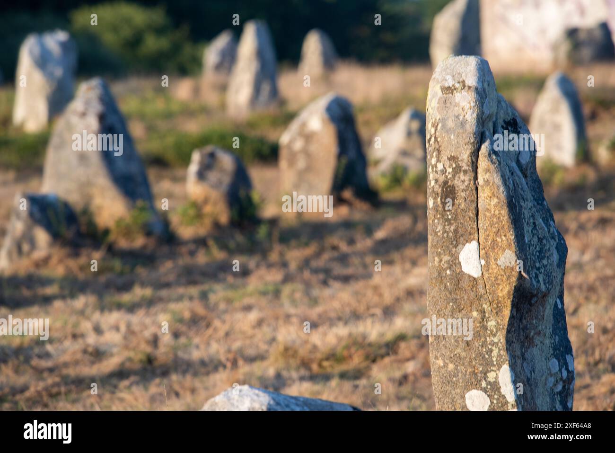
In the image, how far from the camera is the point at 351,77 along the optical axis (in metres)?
17.5

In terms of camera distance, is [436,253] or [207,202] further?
[207,202]

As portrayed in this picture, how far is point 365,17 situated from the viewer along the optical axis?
103ft

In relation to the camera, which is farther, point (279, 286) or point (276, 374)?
point (279, 286)

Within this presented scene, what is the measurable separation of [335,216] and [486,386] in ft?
20.5

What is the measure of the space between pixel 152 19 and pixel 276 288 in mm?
20620

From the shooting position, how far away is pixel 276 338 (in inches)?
217

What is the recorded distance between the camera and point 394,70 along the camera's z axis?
1808 cm

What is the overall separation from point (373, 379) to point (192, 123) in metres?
10.8

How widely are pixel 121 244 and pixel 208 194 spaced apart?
50.3 inches

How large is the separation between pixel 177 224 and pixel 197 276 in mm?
1832

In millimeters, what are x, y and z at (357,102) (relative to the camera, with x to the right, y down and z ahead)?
(1071, -2626, 15289)

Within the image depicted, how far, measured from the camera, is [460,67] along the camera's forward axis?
289 cm

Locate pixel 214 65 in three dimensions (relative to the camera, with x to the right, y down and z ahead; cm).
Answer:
(-266, -460, 2055)

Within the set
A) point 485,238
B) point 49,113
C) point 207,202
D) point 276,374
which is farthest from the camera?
point 49,113

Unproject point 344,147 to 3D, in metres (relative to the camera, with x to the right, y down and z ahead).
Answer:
(0.48, -1.02, 9.27)

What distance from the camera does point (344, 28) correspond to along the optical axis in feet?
101

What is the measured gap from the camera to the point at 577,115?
10.8m

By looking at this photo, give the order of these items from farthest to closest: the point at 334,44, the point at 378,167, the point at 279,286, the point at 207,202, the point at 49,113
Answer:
1. the point at 334,44
2. the point at 49,113
3. the point at 378,167
4. the point at 207,202
5. the point at 279,286

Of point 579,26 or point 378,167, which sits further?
point 579,26

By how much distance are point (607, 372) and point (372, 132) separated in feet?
31.2

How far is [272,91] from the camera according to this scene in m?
15.8

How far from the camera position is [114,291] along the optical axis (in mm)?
6895
